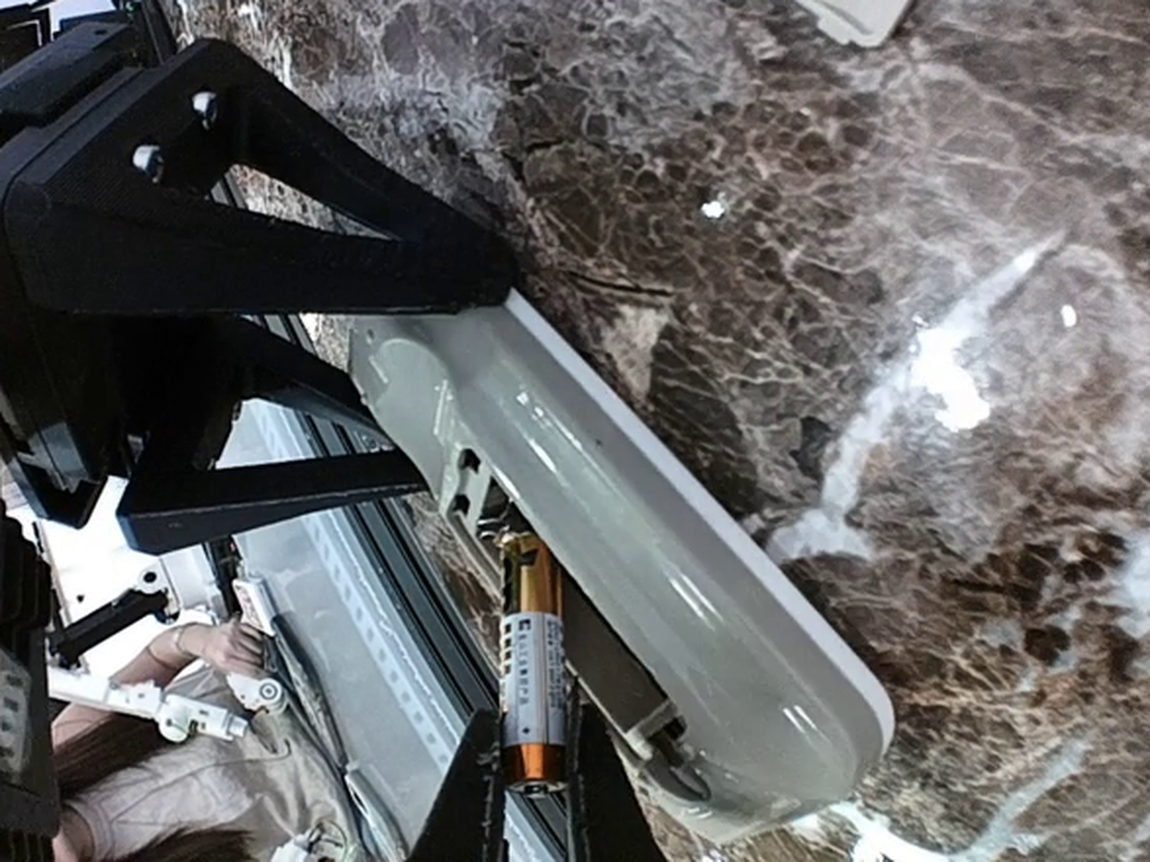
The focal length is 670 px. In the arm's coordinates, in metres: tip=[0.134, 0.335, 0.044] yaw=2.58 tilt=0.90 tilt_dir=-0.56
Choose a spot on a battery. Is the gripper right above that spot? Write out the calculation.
Battery: pixel (535, 690)
Going straight down, the gripper lands at: (591, 696)
Gap right in the picture ~ -0.001 m
Gap up in the picture ~ 0.009 m
Picture right, in the arm's axes = (cos(yaw), sin(yaw)) = (cos(2.58), sin(2.58)) = (-0.846, 0.533)
Picture up, in the arm's axes = (-sin(yaw), cos(yaw)) = (-0.533, -0.846)
Move = gap right * picture right + gap up * picture up = -0.001 * (-0.846, 0.533) + 0.009 * (-0.533, -0.846) = (-0.004, -0.008) m
Goal = tip + move = (0.134, 0.335) + (-0.004, -0.008) = (0.130, 0.327) m
Length of the move = sqrt((-0.004)**2 + (-0.008)**2) = 0.009 m
Lined up (within 0.02 m)? 0.009 < 0.02, so yes
